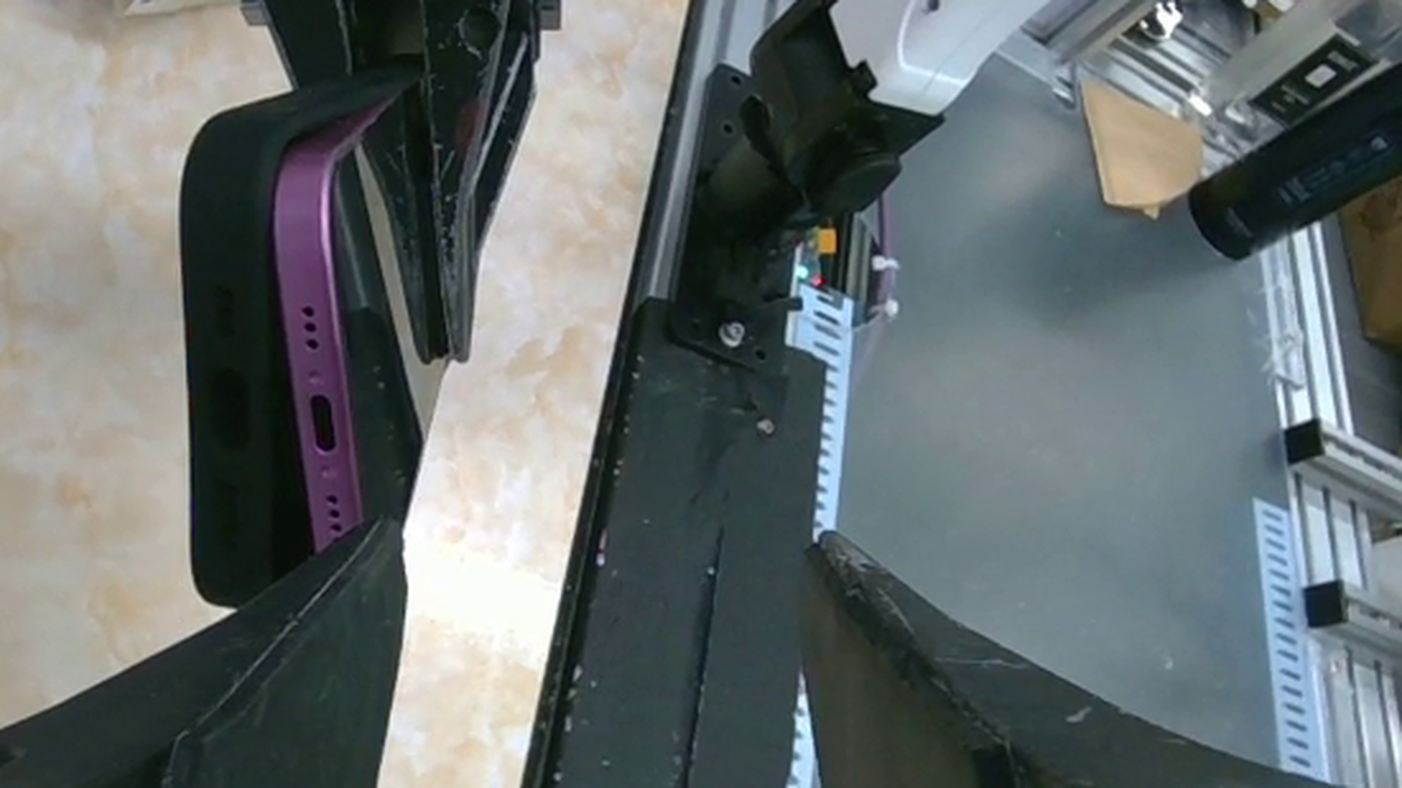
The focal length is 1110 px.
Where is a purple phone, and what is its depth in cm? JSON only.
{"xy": [307, 286], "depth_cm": 14.4}
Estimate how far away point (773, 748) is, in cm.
51.7
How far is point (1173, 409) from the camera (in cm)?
74.7
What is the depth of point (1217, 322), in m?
0.807
